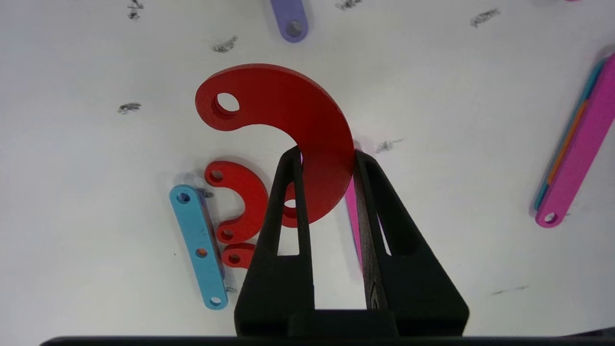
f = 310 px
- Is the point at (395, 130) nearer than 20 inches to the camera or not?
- yes
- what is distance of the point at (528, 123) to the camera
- 8.6 inches
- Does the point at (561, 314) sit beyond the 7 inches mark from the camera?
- yes
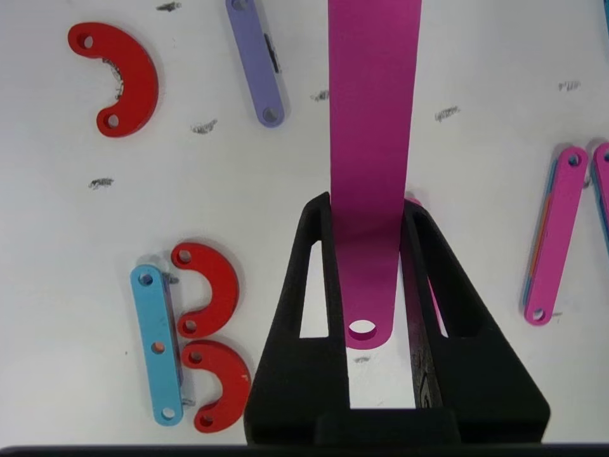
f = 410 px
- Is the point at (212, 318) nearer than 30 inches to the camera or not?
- yes
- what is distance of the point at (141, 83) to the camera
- 10.6 inches
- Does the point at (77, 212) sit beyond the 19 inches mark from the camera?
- no
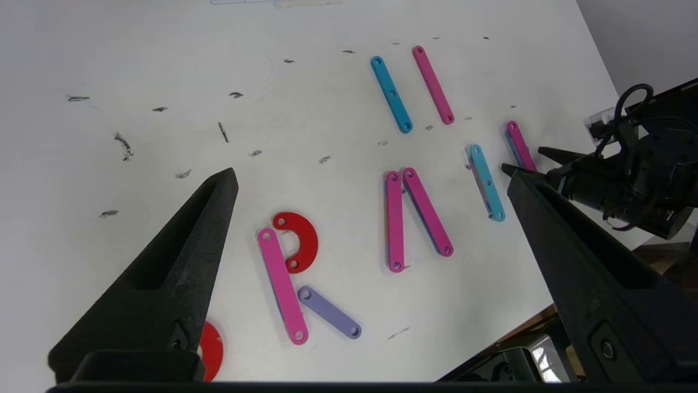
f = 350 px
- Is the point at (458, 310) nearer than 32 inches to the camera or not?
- yes
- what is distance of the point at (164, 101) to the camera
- 15.4 inches
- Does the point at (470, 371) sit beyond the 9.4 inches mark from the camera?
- yes
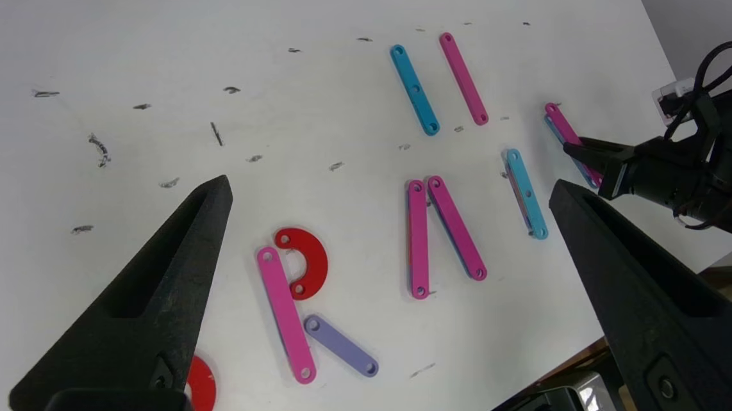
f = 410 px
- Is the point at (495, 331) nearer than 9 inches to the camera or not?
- no
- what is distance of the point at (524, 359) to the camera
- 18.9 inches
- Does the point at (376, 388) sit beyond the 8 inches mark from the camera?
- yes
